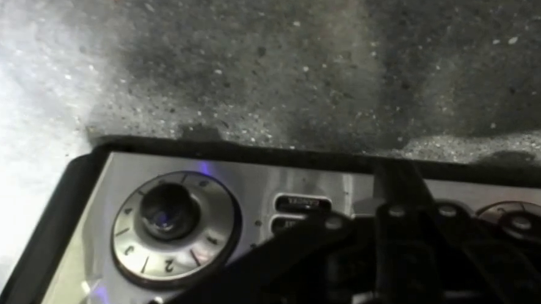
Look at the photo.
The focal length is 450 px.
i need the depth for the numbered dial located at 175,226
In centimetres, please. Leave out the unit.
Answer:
17.8
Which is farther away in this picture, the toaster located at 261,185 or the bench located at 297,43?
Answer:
toaster
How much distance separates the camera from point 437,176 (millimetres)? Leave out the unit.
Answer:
216
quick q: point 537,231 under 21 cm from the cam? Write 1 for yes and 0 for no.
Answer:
1
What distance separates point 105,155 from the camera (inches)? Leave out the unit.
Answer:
8.6
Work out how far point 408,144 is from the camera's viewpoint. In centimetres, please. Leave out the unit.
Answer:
20.1
